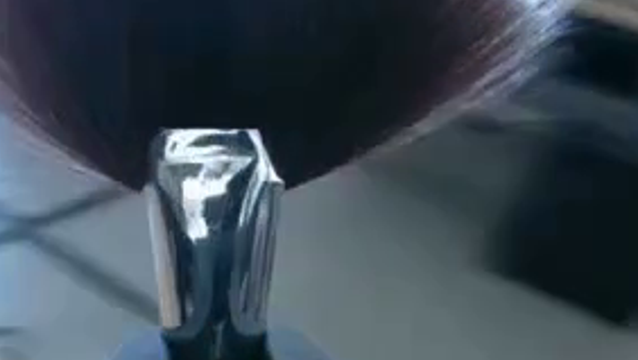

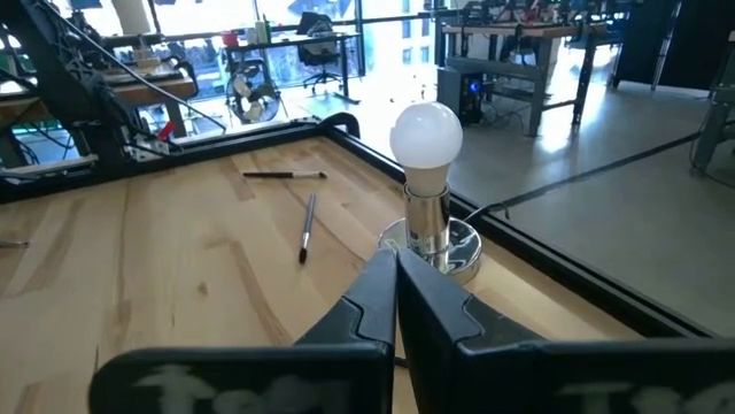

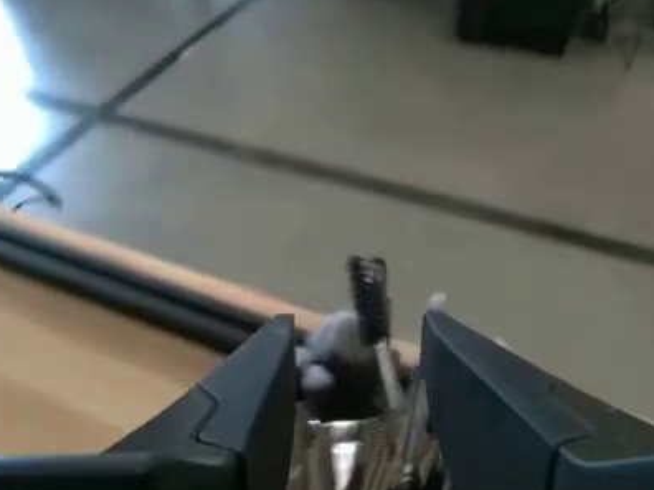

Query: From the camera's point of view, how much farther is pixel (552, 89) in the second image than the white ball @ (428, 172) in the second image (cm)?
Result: 325.6
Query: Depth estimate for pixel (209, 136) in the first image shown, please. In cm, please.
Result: 9.7
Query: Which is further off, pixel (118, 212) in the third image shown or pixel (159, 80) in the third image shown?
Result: pixel (159, 80) in the third image shown
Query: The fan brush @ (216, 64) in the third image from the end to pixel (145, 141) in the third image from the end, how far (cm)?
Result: 1.4
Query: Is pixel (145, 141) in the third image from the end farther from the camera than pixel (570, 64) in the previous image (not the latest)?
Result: no
